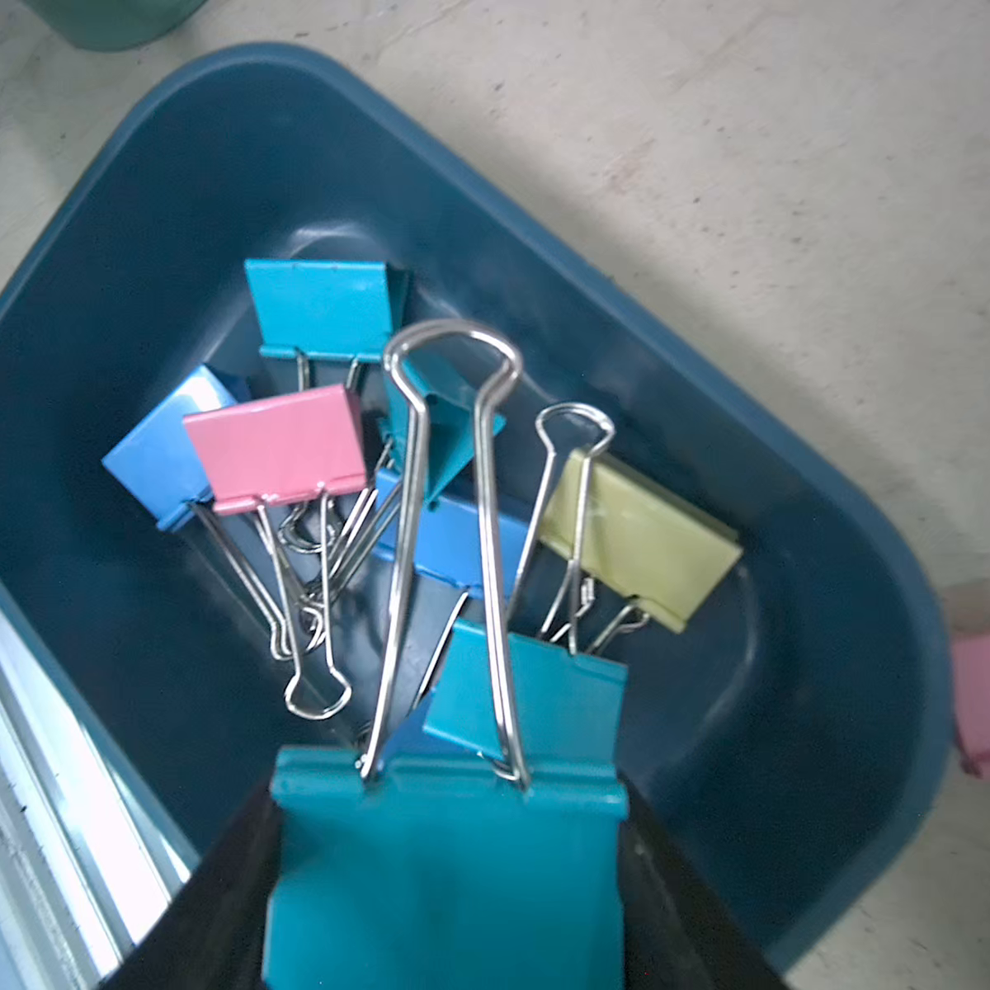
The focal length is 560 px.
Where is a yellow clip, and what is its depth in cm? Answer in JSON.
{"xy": [662, 551], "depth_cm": 15.9}
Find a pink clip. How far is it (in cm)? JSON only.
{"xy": [276, 448], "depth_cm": 17.5}
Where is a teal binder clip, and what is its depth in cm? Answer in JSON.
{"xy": [332, 307], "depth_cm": 18.9}
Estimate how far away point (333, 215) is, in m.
0.20
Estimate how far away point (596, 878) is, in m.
0.08
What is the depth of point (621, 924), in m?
0.08
